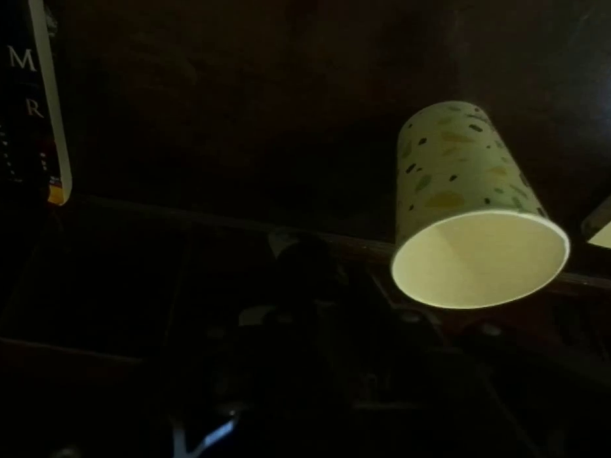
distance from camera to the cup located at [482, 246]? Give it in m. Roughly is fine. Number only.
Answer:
0.29
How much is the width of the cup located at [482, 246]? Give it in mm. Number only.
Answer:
83
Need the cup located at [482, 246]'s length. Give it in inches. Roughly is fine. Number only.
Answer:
5
